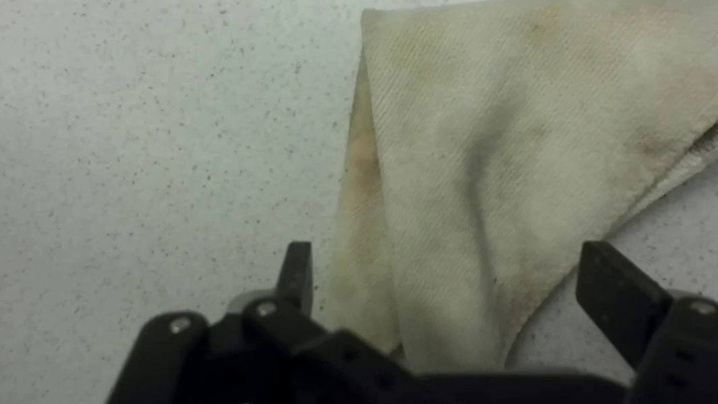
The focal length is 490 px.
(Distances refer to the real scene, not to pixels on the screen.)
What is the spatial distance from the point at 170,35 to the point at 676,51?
0.238m

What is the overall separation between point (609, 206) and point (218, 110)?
193mm

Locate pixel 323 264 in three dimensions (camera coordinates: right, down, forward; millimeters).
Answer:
(-18, 32, 258)

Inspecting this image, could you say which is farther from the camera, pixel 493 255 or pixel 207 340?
pixel 493 255

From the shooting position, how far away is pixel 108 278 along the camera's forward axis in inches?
11.30

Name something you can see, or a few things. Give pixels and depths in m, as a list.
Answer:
- white cloth [553, 119]: 0.220 m

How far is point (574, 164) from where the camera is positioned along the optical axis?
0.219m

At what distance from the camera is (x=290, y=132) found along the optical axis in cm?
25.2

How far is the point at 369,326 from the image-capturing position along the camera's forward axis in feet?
0.826

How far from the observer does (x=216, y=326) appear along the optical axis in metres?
0.117

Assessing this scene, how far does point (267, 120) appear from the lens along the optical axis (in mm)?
254

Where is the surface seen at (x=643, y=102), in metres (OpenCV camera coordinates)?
(0.119, -0.042, 0.210)

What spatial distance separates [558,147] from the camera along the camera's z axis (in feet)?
0.722

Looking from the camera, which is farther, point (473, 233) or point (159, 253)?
point (159, 253)

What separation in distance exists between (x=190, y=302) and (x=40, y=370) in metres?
0.118

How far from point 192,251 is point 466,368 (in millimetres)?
156

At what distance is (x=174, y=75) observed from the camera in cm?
26.2
